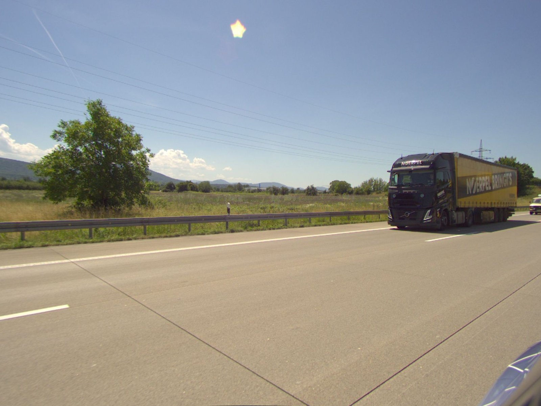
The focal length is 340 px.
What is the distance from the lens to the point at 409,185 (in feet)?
57.1

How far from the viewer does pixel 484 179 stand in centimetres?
2120

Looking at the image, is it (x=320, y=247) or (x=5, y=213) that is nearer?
(x=320, y=247)

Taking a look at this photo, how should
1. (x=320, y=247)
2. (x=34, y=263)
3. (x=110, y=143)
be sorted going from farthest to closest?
(x=110, y=143) → (x=320, y=247) → (x=34, y=263)

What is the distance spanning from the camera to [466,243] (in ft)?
38.7

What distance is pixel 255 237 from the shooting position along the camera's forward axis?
12.8 meters

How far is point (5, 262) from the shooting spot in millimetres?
7369

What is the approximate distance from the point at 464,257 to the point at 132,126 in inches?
920

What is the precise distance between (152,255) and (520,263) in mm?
8850

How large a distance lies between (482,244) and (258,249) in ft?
24.8

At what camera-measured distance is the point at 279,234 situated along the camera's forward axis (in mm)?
13850

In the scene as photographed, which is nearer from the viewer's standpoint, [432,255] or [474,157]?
[432,255]

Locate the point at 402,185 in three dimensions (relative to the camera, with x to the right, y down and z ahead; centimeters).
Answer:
(674, -86, 1765)

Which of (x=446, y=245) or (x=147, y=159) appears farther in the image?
(x=147, y=159)

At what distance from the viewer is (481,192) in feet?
68.2

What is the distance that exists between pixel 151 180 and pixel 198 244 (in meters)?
16.0

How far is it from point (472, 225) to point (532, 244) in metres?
8.82

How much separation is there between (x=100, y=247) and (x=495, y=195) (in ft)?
77.7

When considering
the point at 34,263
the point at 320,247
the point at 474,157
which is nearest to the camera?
the point at 34,263

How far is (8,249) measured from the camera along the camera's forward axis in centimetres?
920

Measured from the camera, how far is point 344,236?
1345 cm

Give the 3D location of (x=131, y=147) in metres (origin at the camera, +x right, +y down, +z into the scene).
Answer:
(-9.77, -3.73, 22.92)

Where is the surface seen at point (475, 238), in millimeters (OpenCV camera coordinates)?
(7776, 1287, 13336)
